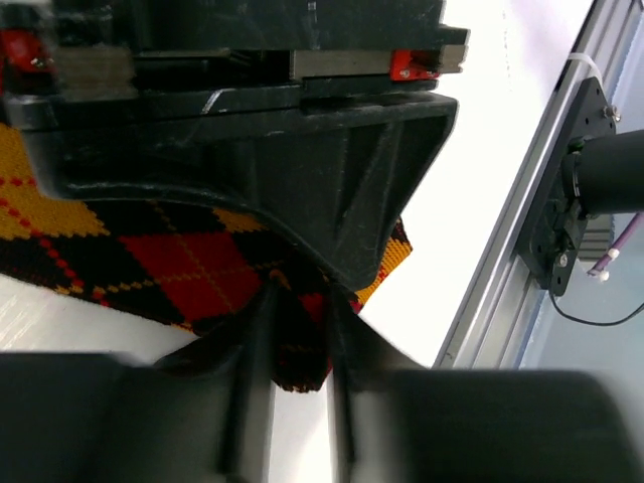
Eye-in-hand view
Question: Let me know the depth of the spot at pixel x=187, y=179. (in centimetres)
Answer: about 8 centimetres

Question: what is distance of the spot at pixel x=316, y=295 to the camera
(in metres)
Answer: about 0.15 metres

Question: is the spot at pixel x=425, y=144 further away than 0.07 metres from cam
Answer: yes

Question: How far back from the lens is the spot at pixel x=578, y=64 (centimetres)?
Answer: about 35 centimetres

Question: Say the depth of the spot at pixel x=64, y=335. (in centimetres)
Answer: about 13 centimetres

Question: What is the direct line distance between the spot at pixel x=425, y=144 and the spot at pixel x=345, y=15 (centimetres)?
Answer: about 5 centimetres

